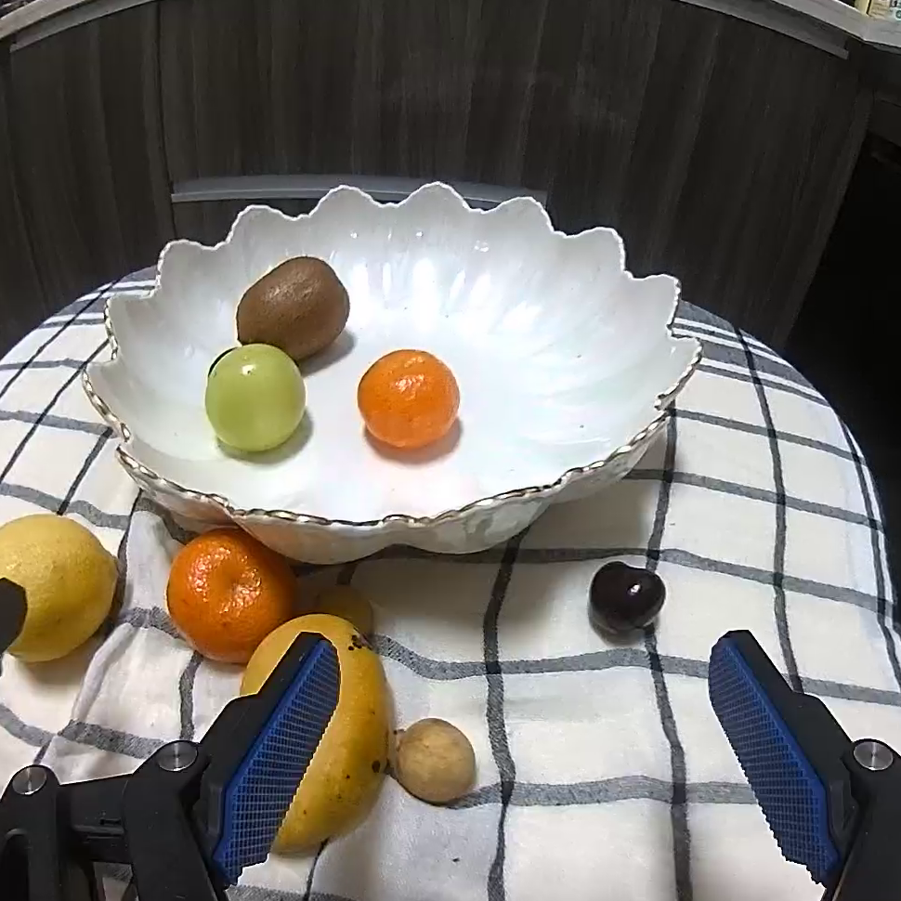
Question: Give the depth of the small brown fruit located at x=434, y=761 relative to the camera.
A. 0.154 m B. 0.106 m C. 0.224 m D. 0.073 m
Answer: A

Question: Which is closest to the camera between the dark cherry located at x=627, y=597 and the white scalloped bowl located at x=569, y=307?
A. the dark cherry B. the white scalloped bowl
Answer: A

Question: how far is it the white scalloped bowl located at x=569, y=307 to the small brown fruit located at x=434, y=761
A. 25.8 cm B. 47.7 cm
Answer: A

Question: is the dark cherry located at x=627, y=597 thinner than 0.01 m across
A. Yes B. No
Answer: B

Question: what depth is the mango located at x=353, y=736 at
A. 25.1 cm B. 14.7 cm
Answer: B

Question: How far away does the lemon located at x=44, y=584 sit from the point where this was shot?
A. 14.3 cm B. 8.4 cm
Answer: A

